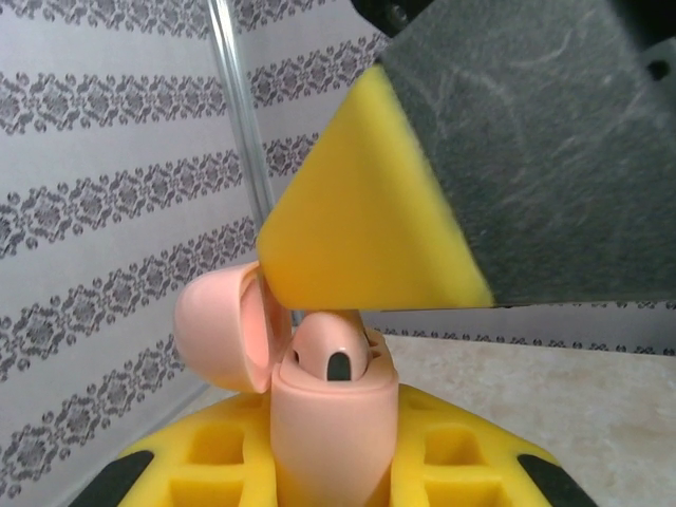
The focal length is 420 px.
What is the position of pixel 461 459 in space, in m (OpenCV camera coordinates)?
(0.022, 0.035, 0.070)

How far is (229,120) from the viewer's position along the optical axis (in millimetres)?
807

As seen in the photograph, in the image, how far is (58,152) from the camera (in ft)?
1.751

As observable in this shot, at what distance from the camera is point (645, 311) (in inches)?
24.08

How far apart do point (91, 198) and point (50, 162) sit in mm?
66

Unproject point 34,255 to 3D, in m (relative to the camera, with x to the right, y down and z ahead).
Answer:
(-0.367, -0.002, 0.508)

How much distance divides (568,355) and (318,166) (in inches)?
26.11

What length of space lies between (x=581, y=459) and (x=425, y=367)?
0.246 m

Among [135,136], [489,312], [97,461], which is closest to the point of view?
[97,461]

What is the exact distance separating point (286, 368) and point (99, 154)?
24.73 inches

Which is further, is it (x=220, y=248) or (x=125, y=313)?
(x=220, y=248)

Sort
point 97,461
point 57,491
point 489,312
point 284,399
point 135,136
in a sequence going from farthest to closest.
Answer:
1. point 489,312
2. point 135,136
3. point 97,461
4. point 57,491
5. point 284,399

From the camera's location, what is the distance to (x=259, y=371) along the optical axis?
6.9cm

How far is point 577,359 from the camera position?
588mm

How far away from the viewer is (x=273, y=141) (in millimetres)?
815

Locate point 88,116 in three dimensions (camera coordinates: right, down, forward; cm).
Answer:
(-33.5, -19.4, 56.8)

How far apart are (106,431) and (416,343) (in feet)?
1.616

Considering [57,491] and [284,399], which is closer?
[284,399]

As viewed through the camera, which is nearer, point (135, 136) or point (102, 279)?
point (102, 279)

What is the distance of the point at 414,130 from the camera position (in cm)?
5.2

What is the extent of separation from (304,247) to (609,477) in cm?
49.1

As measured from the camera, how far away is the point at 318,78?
0.729 metres

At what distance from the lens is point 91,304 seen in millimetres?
568
